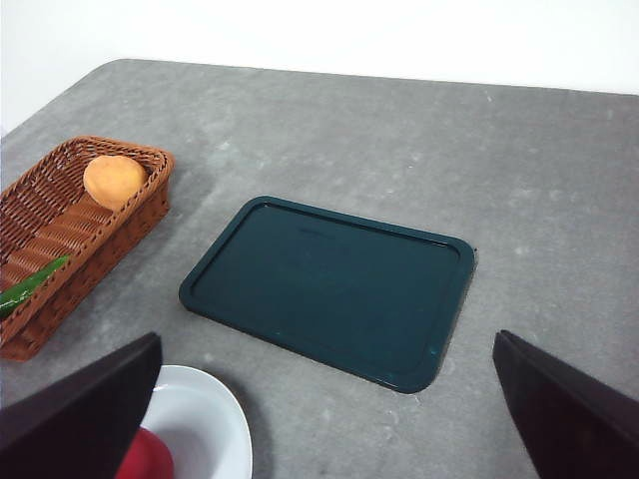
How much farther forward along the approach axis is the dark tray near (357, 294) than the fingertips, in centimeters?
27.1 centimetres
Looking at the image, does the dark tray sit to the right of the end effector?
Yep
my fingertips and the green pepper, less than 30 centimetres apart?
Nope
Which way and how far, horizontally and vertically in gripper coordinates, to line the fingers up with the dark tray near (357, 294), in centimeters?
Right by 2.8 centimetres, down by 13.1 centimetres
